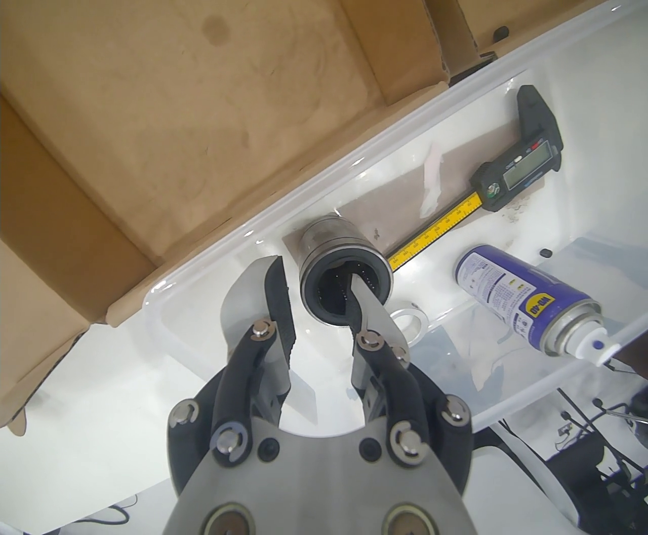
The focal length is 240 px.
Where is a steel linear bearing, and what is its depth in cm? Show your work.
Pixel: (339, 242)
Opposite edges: (300, 290), (373, 246)
Span in pixels = √((373 - 300)² + (290 - 246)²) = 85 px
Actual span ≈ 4.5 cm
Distance from the camera = focal length × actual span / span in pixels = 240 × 4.5 / 85 = 12.7 cm
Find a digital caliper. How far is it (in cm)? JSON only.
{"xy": [521, 167], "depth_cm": 16.6}
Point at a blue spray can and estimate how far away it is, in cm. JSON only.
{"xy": [526, 304], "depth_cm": 14.9}
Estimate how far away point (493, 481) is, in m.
0.360
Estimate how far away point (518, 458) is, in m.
0.404
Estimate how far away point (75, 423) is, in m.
0.254
